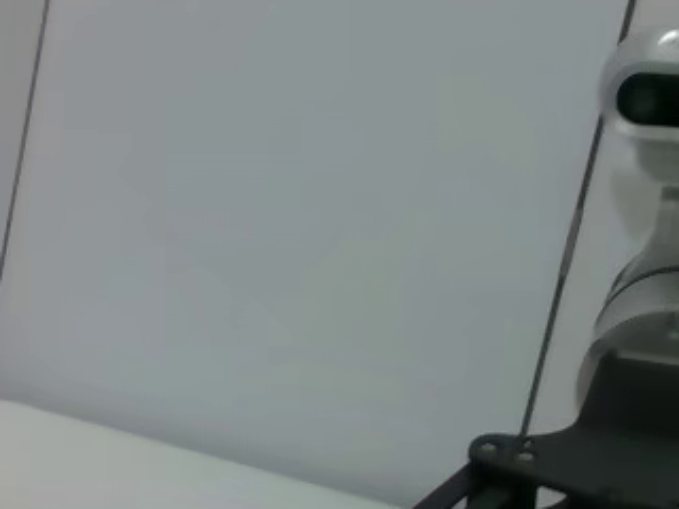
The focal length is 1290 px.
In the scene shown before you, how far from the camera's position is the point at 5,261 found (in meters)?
0.904

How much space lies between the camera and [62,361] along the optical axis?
0.896 m

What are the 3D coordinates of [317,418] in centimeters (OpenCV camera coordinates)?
(-1.5, 11.0, 86.1)

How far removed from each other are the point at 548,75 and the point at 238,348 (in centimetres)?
26.9

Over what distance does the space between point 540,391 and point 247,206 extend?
228 millimetres

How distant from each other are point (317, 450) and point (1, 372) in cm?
23.5

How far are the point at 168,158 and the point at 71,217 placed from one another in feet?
0.270

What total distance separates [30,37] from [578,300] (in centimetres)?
40.8

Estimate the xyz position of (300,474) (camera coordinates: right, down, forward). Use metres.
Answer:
(-0.026, 0.148, 0.862)

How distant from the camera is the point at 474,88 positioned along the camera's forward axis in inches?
32.92

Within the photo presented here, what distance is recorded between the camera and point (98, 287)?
2.918 feet

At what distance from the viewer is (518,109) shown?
2.727ft

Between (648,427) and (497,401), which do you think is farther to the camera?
(497,401)

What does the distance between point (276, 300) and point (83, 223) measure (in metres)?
0.147

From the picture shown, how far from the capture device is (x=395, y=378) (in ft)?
2.787

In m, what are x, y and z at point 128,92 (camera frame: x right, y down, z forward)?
(-0.144, -0.110, 0.881)

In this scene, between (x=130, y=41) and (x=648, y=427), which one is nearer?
(x=648, y=427)

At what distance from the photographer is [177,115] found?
87.5 cm

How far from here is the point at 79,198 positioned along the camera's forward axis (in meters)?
0.891

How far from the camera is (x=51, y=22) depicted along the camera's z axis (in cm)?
89.0

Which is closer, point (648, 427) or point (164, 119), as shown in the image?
point (648, 427)
